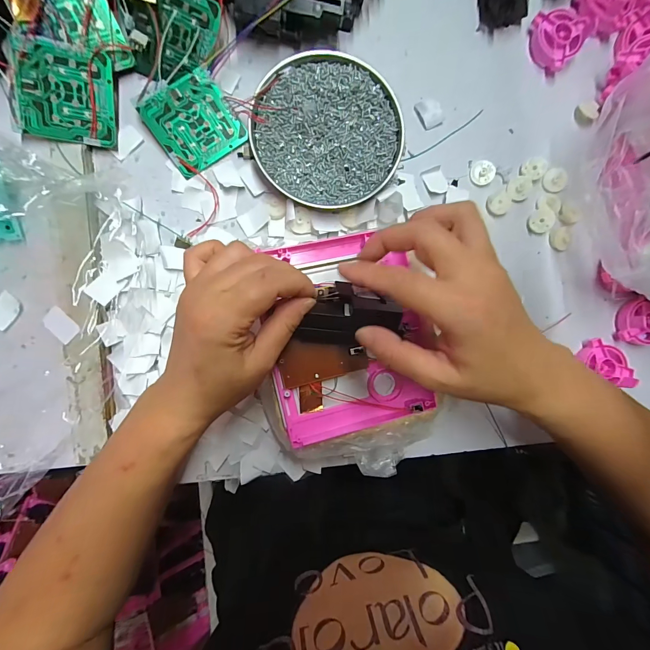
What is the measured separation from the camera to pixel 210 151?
0.311 metres

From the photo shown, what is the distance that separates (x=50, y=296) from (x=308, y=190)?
0.245 meters

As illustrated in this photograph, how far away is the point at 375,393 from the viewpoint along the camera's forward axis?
0.294 m

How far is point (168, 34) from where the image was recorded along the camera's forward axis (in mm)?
293

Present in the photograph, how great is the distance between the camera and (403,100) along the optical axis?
328mm

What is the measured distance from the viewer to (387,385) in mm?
295

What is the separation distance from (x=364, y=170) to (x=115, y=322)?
0.267 m

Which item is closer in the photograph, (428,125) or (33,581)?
(33,581)

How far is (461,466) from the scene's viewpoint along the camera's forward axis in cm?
38.7

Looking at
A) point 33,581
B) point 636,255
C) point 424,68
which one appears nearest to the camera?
point 33,581

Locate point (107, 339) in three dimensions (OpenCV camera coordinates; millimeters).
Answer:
(-194, 14, 297)

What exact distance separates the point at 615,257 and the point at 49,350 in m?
0.505

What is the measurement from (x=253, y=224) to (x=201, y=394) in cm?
17.8

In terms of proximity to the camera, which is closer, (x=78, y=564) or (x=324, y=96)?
(x=78, y=564)

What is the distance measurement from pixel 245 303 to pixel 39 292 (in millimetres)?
225

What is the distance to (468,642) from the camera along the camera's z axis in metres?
0.171

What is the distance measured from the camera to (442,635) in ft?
0.587

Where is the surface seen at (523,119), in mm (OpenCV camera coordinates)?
(204, -210, 339)

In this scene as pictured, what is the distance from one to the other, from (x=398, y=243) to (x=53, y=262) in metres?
0.296

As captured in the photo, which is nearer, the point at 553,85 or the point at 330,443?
the point at 330,443

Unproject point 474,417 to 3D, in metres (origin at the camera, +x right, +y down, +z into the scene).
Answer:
(0.153, 0.095, 0.328)

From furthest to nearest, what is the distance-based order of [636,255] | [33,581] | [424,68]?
1. [424,68]
2. [636,255]
3. [33,581]

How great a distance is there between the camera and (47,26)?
0.274m
